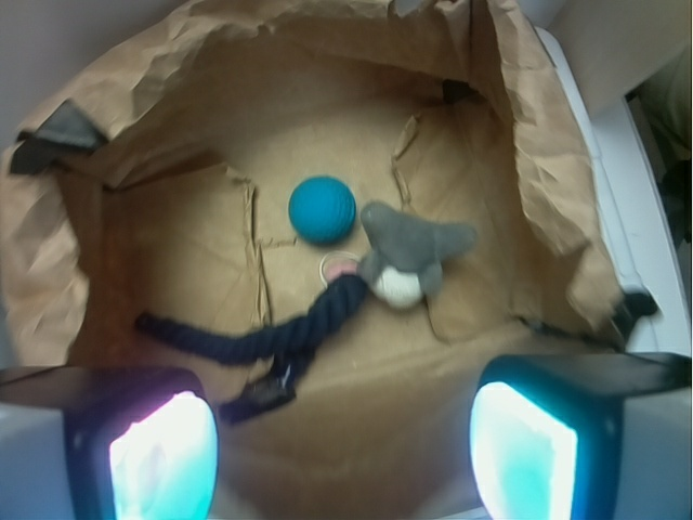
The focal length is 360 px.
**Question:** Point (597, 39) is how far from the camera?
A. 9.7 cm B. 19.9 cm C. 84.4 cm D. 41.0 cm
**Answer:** B

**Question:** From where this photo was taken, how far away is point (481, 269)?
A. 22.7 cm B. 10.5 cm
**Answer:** A

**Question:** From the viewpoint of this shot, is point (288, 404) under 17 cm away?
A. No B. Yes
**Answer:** A

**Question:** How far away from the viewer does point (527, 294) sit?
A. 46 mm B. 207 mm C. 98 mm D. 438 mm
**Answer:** B

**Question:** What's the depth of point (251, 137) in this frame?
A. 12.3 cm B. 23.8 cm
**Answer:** B

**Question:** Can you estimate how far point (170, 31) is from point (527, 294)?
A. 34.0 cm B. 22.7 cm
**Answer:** B

